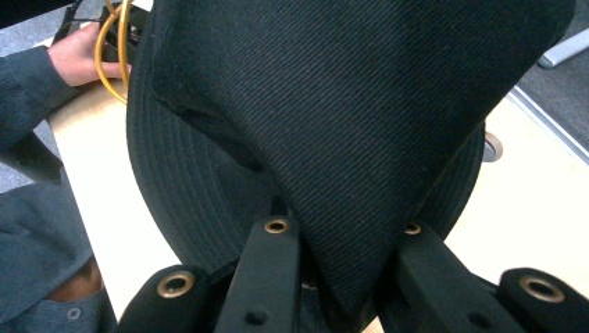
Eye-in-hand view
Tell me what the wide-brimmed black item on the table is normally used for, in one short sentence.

It is normally worn on the head.

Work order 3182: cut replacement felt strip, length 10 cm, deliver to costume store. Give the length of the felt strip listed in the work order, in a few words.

10 cm

How far is the dark fabric at (347, 118) from me, looking through this camera in centimeters?

Approx. 6.8 cm.

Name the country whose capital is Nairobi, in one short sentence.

Nairobi is the capital of Kenya.

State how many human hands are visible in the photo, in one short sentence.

There is one human hand visible.

I want to know how far the spot at pixel (424, 143) is from the dark fabric at (347, 118). [centimeters]

Approx. 1.8 cm.

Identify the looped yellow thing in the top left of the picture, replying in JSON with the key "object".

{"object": "cable"}

